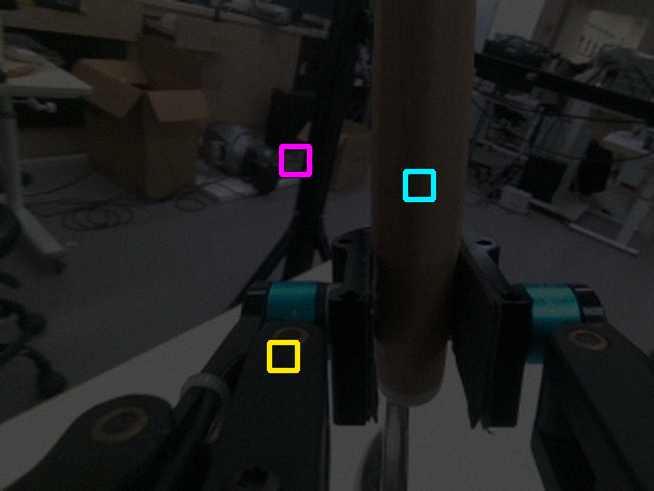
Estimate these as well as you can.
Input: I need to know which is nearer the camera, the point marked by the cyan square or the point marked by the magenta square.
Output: point marked by the cyan square
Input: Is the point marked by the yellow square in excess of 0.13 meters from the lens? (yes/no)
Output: no
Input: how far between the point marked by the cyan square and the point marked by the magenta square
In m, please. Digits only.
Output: 3.123
